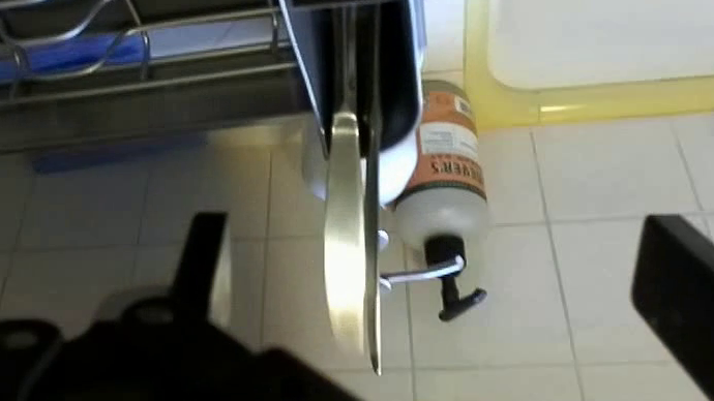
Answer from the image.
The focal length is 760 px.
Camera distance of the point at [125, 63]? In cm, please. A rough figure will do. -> About 48 cm.
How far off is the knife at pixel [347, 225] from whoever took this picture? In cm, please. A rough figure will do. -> About 40 cm.
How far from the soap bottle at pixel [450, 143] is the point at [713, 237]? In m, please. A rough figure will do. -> About 0.20 m.
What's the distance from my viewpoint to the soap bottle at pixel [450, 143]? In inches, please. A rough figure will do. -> About 22 in.
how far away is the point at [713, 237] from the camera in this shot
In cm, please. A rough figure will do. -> About 58 cm.
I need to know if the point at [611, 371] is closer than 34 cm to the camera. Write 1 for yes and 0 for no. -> 0
